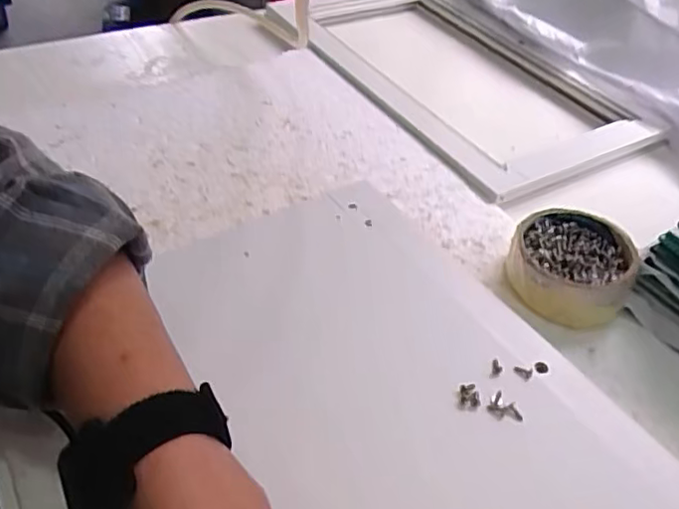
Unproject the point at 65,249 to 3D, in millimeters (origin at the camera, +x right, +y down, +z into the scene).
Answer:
(-119, -2, 267)

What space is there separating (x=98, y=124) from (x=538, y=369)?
45.4 cm

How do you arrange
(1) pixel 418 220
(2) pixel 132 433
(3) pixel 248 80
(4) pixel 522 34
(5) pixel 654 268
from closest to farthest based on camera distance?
(2) pixel 132 433, (5) pixel 654 268, (1) pixel 418 220, (3) pixel 248 80, (4) pixel 522 34

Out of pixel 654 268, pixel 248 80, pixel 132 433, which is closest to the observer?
pixel 132 433

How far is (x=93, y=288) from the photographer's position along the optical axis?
10.41 inches

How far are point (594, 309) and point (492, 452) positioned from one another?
118 mm

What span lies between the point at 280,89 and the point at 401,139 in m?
0.161

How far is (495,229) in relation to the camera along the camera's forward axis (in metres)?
0.495

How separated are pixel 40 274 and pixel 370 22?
26.93 inches

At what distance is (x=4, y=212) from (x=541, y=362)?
30.8 cm

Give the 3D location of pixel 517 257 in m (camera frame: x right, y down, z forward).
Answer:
(0.125, 0.002, 0.430)

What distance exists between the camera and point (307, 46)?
0.721m

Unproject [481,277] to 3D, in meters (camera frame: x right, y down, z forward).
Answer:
(0.106, 0.017, 0.456)

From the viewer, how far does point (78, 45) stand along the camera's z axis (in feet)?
2.468

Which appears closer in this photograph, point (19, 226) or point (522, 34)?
point (19, 226)

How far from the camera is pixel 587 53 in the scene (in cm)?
72.8

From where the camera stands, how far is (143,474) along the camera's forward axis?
22.8 cm

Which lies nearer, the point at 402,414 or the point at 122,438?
the point at 122,438

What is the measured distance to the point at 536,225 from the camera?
45.7 cm

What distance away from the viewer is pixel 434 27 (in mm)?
807

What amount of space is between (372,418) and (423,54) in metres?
0.572

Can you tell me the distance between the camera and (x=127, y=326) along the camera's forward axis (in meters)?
0.265

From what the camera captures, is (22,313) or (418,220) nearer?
(22,313)
